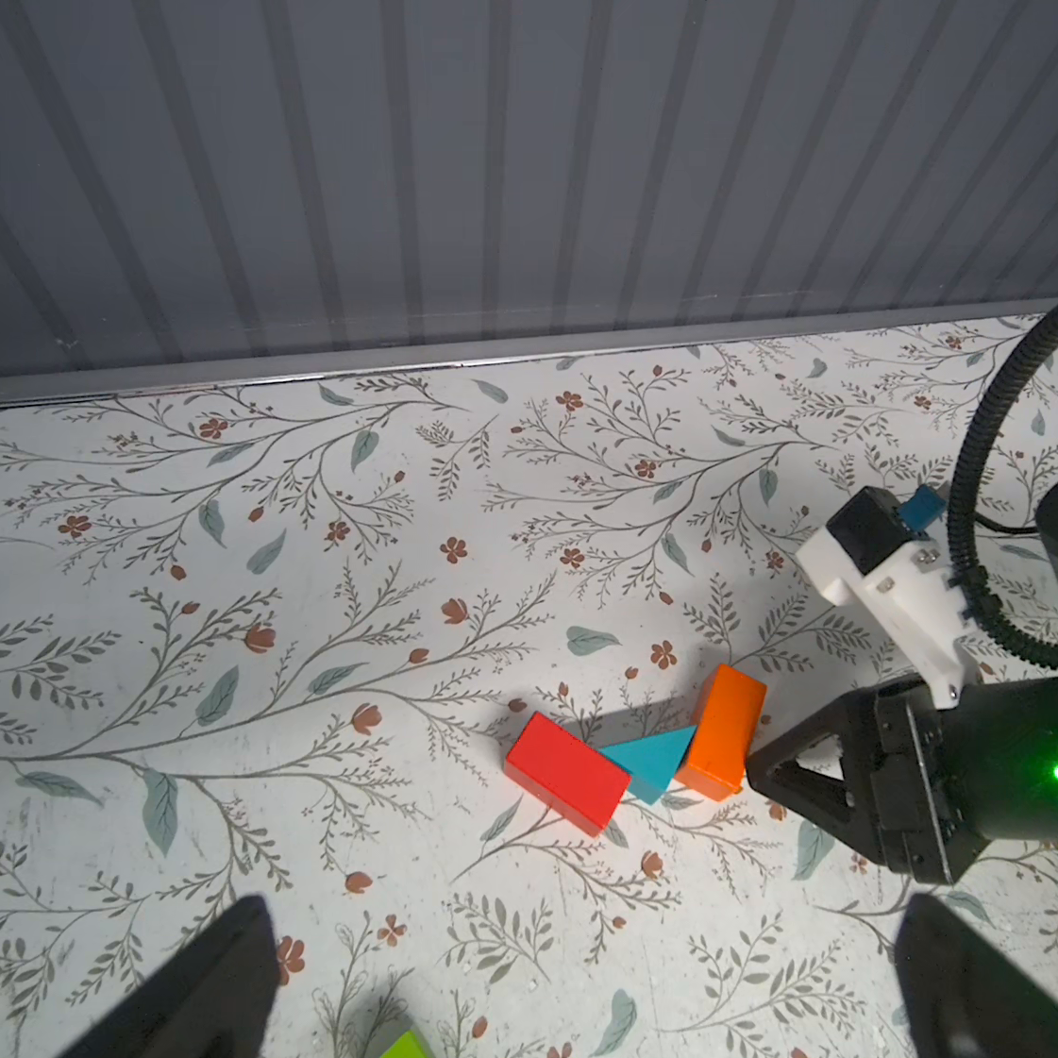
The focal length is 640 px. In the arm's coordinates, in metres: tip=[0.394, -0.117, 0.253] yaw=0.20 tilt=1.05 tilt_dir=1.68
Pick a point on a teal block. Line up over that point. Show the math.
Teal block: at (649, 757)
Where the gripper would land: (503, 978)
Error right in the image ≈ 0.067 m
Error up in the image ≈ 0.089 m
Image right, in the arm's axes = (cos(yaw), sin(yaw)) = (cos(0.20), sin(0.20)) = (0.980, 0.199)
Image up, in the arm's axes = (-sin(yaw), cos(yaw)) = (-0.199, 0.980)
Move = error right × image right + error up × image up = 0.067 × (0.980, 0.199) + 0.089 × (-0.199, 0.980) = (0.048, 0.101) m
New position = tip + move = (0.394, -0.117) + (0.048, 0.101) = (0.442, -0.016) m
Length of the move = √(0.048² + 0.101²) = 0.112 m
Lined up before the move (within 0.02 m)? 0.112 ≥ 0.02, so no
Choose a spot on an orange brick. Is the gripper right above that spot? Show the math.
Orange brick: at (712, 772)
Where the gripper would land: (503, 978)
Error right in the image ≈ 0.100 m
Error up in the image ≈ 0.084 m
Image right, in the arm's axes = (cos(yaw), sin(yaw)) = (cos(0.20), sin(0.20)) = (0.980, 0.199)
Image up, in the arm's axes = (-sin(yaw), cos(yaw)) = (-0.199, 0.980)
Move = error right × image right + error up × image up = 0.100 × (0.980, 0.199) + 0.084 × (-0.199, 0.980) = (0.081, 0.102) m
New position = tip + move = (0.394, -0.117) + (0.081, 0.102) = (0.475, -0.015) m
Length of the move = √(0.081² + 0.102²) = 0.130 m
Lined up (within 0.02 m)? 0.130 ≥ 0.02, so no
